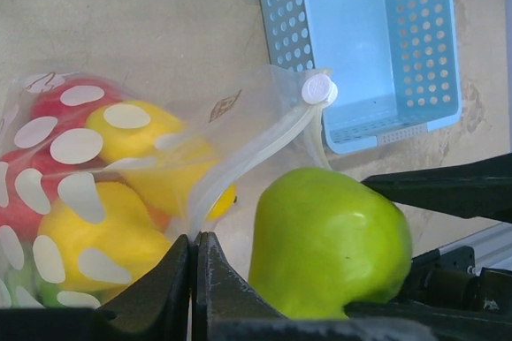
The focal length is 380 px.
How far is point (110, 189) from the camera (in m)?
0.212
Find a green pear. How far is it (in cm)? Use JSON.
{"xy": [331, 244], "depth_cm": 14.7}
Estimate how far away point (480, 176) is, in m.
0.136
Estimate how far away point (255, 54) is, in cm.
41.4
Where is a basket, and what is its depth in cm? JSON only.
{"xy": [360, 16], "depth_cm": 47.2}
